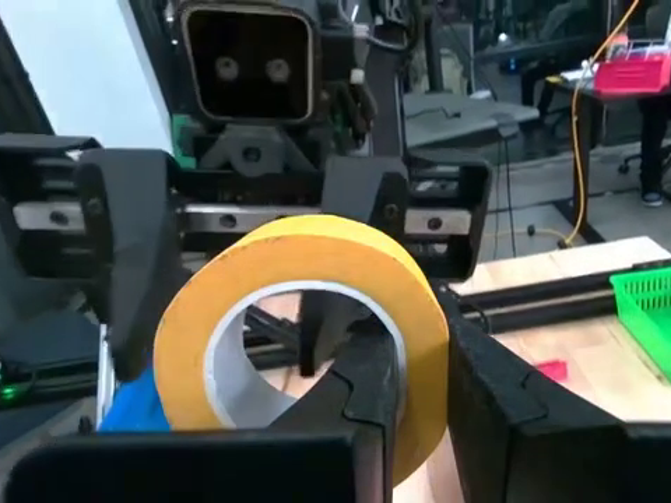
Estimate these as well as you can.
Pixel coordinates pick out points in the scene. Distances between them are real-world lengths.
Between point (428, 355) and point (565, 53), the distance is three thousand seven hundred ninety-six millimetres.
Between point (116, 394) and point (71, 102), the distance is two thousand eight hundred ninety-seven millimetres.
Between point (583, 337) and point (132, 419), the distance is five hundred forty-two millimetres.
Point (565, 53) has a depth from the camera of three thousand one hundred sixty-two millimetres.
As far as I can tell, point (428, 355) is ninety millimetres from the camera.
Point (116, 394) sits five hundred fifty-four millimetres from the camera.
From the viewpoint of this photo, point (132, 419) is five hundred twenty-seven millimetres away.
